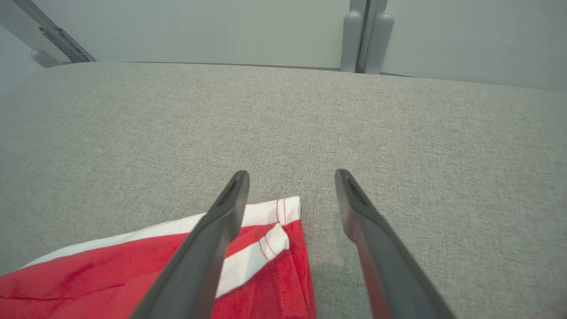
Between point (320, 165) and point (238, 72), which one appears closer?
point (320, 165)

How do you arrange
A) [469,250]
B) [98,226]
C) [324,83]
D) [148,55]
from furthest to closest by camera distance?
1. [148,55]
2. [324,83]
3. [98,226]
4. [469,250]

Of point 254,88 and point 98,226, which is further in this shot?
point 254,88

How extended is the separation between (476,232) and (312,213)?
0.386ft

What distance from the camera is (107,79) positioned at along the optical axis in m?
0.299

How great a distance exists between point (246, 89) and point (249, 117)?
0.045 m

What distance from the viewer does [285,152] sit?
201 millimetres

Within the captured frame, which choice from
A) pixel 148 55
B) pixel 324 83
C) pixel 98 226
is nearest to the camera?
pixel 98 226

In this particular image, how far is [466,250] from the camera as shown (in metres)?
0.146

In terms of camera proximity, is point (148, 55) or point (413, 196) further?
point (148, 55)

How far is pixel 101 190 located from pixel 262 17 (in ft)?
1.724

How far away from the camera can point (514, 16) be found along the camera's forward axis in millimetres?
396

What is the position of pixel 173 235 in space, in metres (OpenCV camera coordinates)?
(-0.080, 0.058, 0.160)

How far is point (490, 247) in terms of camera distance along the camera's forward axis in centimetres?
14.5

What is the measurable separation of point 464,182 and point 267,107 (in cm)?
18.6

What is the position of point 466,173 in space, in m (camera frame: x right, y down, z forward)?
(0.148, 0.013, 0.172)

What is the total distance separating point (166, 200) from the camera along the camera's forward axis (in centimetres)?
19.3

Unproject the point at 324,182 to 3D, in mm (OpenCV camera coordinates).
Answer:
(35, 21, 182)

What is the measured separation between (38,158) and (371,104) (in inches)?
14.98

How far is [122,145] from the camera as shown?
0.231 m

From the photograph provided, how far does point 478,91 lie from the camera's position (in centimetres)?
21.7

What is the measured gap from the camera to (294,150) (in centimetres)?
20.1

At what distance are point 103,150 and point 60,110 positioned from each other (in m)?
0.123
